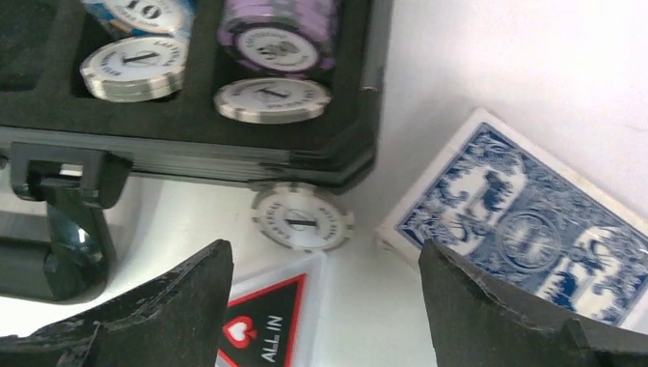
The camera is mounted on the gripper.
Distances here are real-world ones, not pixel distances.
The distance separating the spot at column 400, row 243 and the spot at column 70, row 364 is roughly 11.8cm.
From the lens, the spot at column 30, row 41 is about 17.5cm away.
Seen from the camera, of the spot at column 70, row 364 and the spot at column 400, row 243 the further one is the spot at column 400, row 243.
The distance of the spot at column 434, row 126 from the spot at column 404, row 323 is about 8.5cm.
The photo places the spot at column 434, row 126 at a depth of 18.3cm.
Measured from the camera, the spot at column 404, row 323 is 16.3cm away.
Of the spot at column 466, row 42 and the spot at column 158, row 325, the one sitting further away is the spot at column 466, row 42.
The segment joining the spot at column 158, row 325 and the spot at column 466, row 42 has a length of 17.3cm.
